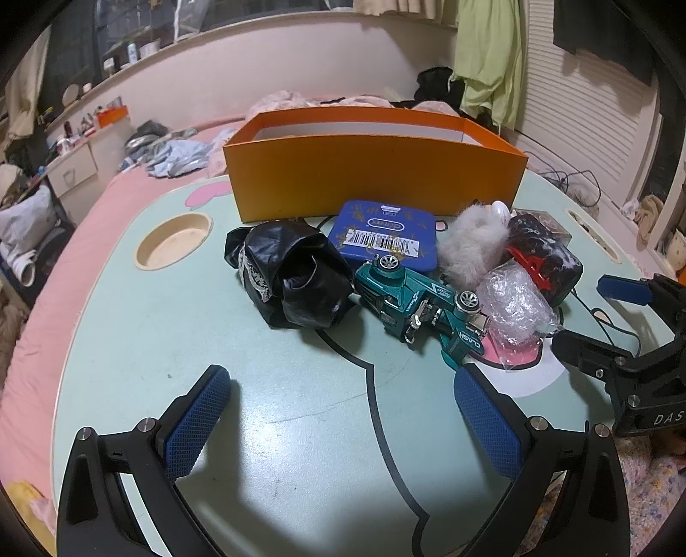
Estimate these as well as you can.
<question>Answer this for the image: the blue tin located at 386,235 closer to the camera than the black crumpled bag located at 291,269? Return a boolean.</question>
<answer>False</answer>
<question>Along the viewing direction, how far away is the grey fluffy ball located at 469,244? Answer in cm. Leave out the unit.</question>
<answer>13.1</answer>
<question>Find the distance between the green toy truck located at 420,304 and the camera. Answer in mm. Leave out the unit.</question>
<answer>109</answer>
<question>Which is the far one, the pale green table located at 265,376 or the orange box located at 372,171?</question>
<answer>orange box</answer>
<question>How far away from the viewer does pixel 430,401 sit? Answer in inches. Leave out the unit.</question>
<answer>4.1</answer>
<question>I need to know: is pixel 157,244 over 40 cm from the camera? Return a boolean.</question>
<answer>False</answer>
